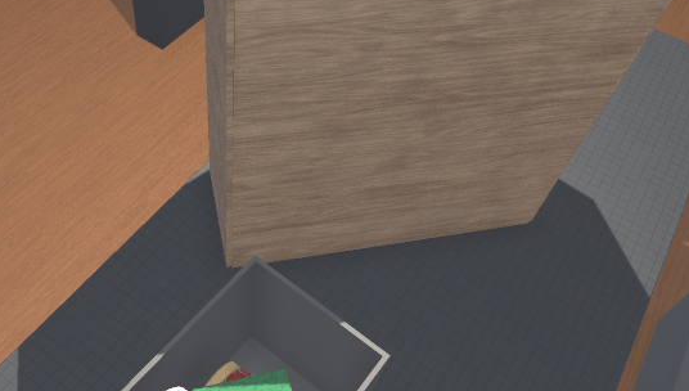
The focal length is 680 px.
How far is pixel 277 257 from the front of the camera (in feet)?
3.530

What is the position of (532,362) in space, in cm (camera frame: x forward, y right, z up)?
(104.7, 28.1, -24.8)

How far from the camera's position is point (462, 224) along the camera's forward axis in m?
1.140

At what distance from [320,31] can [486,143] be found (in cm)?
35.1

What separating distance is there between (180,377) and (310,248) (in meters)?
0.314

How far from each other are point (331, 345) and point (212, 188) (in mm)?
413

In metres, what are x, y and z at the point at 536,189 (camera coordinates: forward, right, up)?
(1.107, 0.306, 0.010)

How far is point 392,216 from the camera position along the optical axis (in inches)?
41.81

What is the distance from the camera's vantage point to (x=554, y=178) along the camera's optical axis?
1.091 metres

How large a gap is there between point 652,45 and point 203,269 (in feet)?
3.641

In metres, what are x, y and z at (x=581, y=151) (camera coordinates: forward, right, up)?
(1.315, 0.449, 0.085)

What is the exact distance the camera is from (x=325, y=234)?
105.6 cm

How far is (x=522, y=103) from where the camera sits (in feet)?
2.972

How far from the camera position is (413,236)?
3.708ft

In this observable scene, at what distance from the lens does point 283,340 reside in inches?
36.86

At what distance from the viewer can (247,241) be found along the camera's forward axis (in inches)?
39.88
